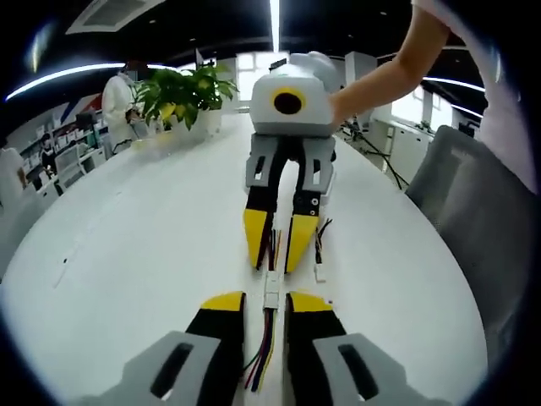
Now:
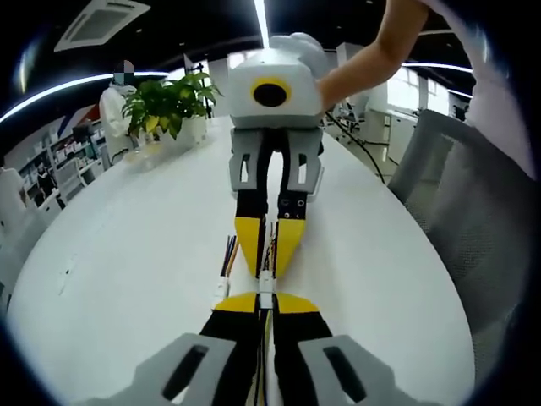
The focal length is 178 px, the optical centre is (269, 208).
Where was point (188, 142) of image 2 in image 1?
[199, 135]
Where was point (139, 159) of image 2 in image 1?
[149, 148]
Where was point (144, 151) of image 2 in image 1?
[154, 140]
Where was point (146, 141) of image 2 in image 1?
[156, 130]
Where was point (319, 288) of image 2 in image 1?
[362, 279]
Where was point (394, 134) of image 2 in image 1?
[396, 145]
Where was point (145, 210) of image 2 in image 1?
[159, 197]
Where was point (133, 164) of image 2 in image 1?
[142, 152]
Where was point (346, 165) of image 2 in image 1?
[363, 170]
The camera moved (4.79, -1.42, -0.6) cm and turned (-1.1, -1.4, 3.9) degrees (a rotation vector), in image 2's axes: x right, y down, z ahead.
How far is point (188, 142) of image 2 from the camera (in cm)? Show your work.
Same point in image 1: (199, 135)
Lens distortion: too large to triangulate
Depth ≈ 56.7 cm
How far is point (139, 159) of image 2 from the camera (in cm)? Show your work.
Same point in image 1: (149, 148)
Lens distortion: too large to triangulate
Depth ≈ 47.4 cm
